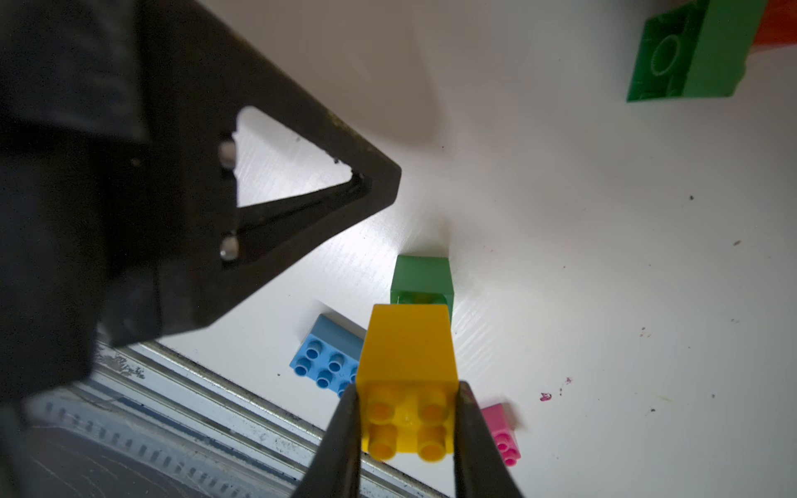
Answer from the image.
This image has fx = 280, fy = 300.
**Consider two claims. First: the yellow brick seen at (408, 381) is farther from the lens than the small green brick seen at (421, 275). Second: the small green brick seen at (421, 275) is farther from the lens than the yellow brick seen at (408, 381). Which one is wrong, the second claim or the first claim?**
the first claim

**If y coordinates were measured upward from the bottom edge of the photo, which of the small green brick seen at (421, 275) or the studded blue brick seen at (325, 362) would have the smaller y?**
the studded blue brick

